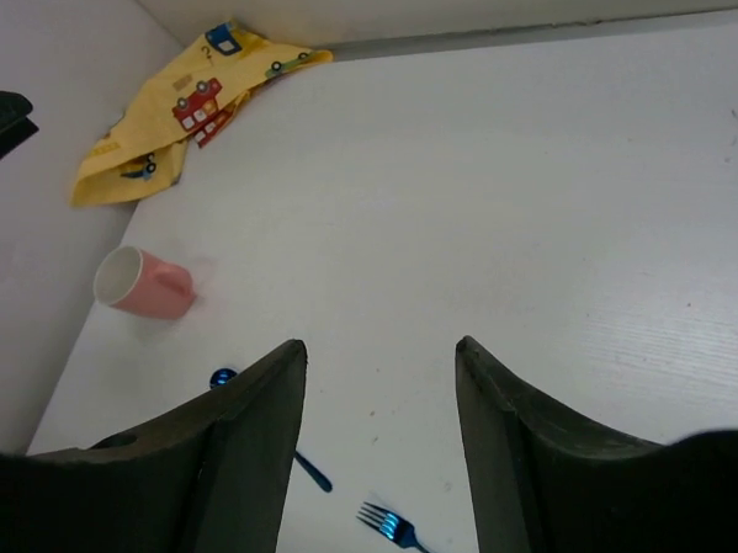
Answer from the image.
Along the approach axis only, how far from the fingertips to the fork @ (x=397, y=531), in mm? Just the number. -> 35
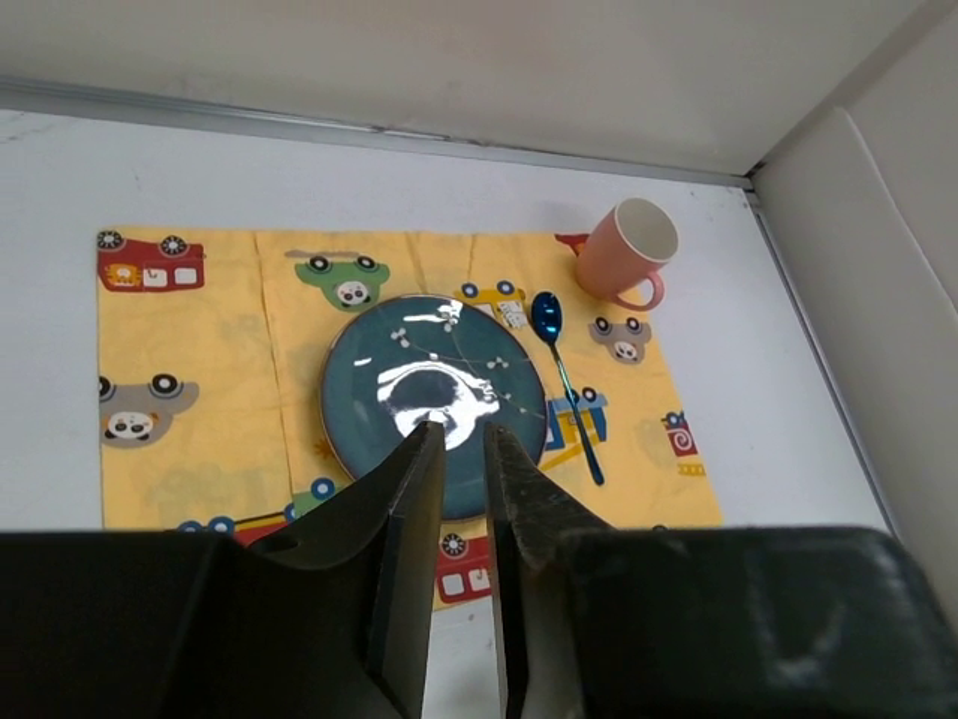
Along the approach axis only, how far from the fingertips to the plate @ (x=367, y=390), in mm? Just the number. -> 223
